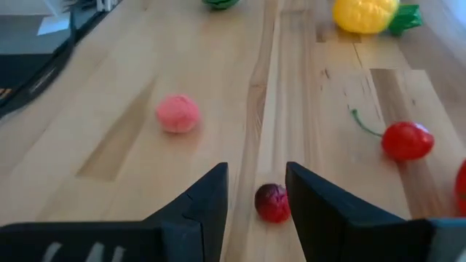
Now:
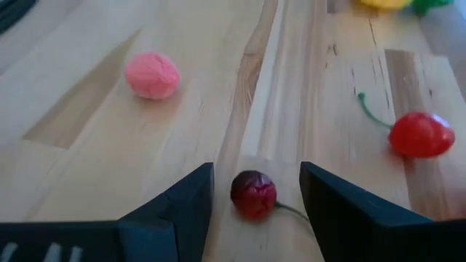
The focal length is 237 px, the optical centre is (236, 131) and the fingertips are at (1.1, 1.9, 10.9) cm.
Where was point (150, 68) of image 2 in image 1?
[177, 108]
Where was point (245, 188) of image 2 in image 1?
[266, 199]
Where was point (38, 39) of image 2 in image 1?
[74, 93]
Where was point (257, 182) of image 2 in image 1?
[276, 193]
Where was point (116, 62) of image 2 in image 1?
[142, 105]
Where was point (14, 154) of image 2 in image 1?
[70, 189]
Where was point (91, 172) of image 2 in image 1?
[135, 198]
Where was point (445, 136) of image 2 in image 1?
[426, 140]
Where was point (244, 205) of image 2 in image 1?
[267, 213]
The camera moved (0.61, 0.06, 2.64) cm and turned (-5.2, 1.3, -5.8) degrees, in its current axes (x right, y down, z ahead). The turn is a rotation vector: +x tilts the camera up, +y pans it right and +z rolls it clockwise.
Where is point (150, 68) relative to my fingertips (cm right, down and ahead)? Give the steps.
In image 1: (177, 108)
Lens distortion: small
Corrected for the turn = (177, 108) rotated by (5.2, -1.3, 5.8) degrees = (174, 80)
Parallax in x = 174 - 150 = 24 px
Pixels from centre = 174 - 236 = -62 px
Depth = (focal length * move right - pixels from centre * move ahead) / parallax = (237 * 0.61 - (-62) * 2.64) / 24 = (144.57 - (-163.68)) / 24 = 308.25 / 24 = 12.8 cm
Right of the camera = (x - centre x) * depth / focal length = (150 - 236) * 12.8 / 237 = -4.6 cm
Down from the camera = (y - centre y) * depth / focal length = (68 - 131) * 12.8 / 237 = -3.4 cm
Offset = (right, down, depth) - fingertips = (-4.6, -3.4, 12.8) - (1.1, 1.9, 10.9) = (-5.7, -5.3, 1.9) cm
If I closed now, would that point be between the fingertips? no
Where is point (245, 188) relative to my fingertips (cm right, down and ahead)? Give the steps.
In image 1: (266, 199)
Lens distortion: small
Corrected for the turn = (266, 199) rotated by (5.2, -1.3, 5.8) degrees = (254, 178)
Parallax in y = 178 - 188 = -10 px
Pixels from centre = 178 - 131 = 47 px
Depth = (focal length * move down - pixels from centre * move ahead) / parallax = (237 * 0.06 - 47 * 2.64) / (-10) = (14.22 - 124.08) / (-10) = -109.86 / (-10) = 11.0 cm
Right of the camera = (x - centre x) * depth / focal length = (245 - 236) * 11.0 / 237 = 0.4 cm
Down from the camera = (y - centre y) * depth / focal length = (188 - 131) * 11.0 / 237 = 2.6 cm
Offset = (right, down, depth) - fingertips = (0.4, 2.6, 11.0) - (1.1, 1.9, 10.9) = (-0.7, 0.7, 0.1) cm
If I closed now, would that point be between the fingertips? yes
